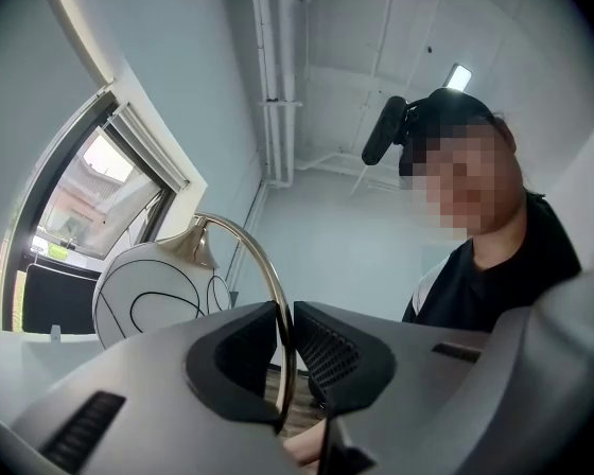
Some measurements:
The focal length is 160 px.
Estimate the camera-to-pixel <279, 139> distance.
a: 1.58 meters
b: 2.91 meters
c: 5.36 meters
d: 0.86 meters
a

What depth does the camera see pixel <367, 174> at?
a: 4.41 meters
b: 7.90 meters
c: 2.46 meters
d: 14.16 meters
c

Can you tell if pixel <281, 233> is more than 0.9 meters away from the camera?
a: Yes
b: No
a

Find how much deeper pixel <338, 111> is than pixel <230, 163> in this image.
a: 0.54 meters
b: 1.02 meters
a

